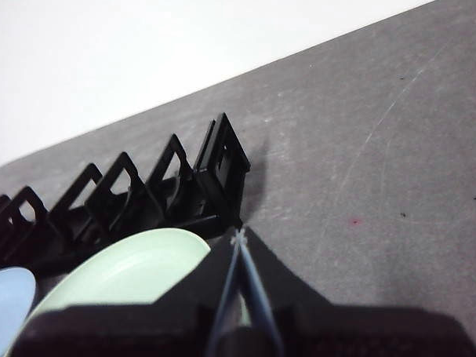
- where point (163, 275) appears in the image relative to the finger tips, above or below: below
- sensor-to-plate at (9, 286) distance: 16.3 in
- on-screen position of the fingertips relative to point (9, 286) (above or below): above
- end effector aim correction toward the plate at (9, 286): 10.6 in left; 8.1 in down
